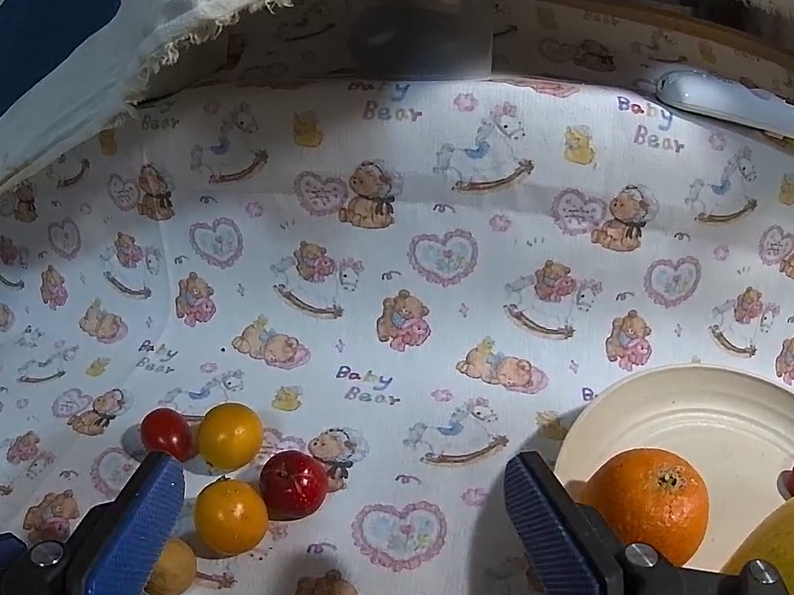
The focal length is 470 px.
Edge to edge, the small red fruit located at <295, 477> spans three centimetres.
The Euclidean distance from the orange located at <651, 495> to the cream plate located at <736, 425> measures twelve centimetres.
